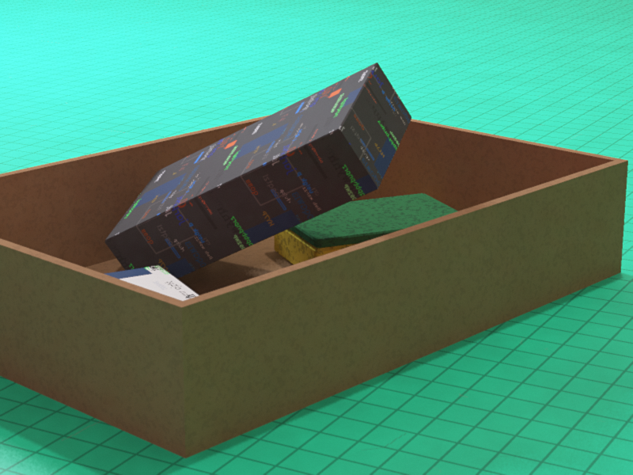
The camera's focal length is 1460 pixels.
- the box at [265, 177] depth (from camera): 0.832 metres
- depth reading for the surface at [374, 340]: 0.773 metres
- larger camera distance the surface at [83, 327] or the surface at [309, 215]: The surface at [309, 215]
